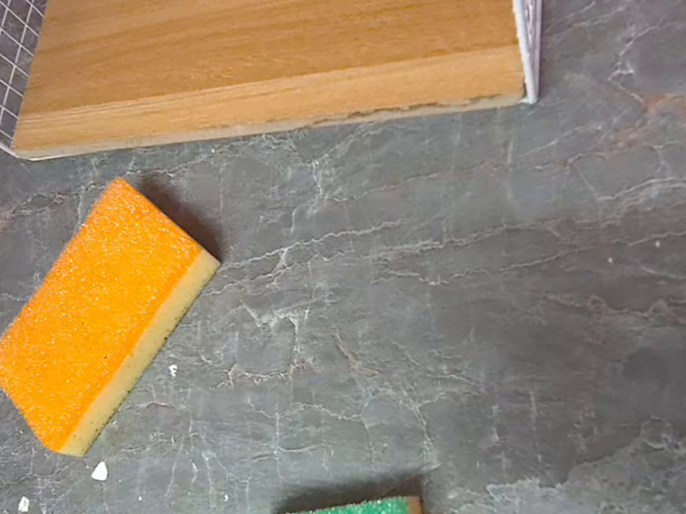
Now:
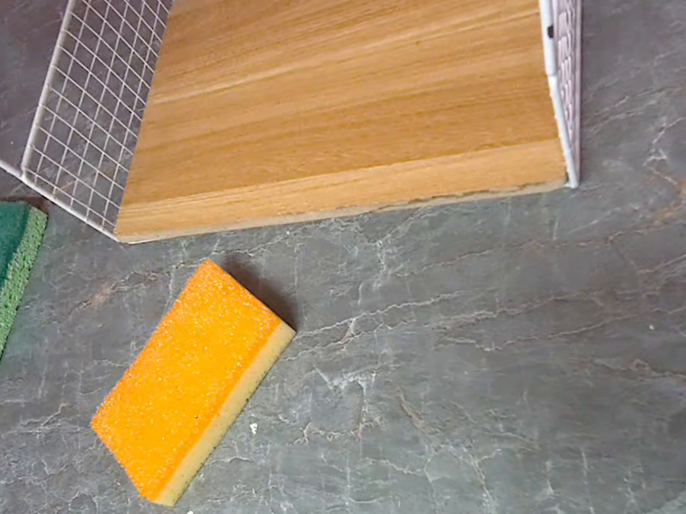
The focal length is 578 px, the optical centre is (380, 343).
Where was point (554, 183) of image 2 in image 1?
[510, 97]
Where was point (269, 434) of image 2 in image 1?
[190, 377]
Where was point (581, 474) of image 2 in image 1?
[529, 419]
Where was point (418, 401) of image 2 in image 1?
[356, 340]
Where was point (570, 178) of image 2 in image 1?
[527, 91]
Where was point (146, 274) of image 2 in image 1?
[51, 197]
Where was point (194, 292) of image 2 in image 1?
[103, 215]
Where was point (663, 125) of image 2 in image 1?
[631, 35]
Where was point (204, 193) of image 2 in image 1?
[115, 102]
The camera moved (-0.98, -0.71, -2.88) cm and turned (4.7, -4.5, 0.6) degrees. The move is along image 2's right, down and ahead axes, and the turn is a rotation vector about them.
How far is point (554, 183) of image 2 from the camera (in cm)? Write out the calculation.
Same point in image 1: (510, 97)
Lens distortion: small, but non-square pixels can throw off triangulation
Depth by eye ≈ 27.9 cm
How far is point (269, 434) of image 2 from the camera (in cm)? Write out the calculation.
Same point in image 1: (190, 377)
Lens distortion: small
Corrected for the turn = (190, 377) rotated by (-4.7, 4.5, -0.6) degrees = (238, 425)
Shift in x = 238 - 269 = -31 px
Pixels from centre = 238 - 380 = -142 px
Depth = (focal length × move right - pixels from centre × move ahead) / shift = (578 × (-0.98) - (-142) × (-2.88)) / (-31) = (-566.44 - 408.96) / (-31) = -975.4 / (-31) = 31.5 cm
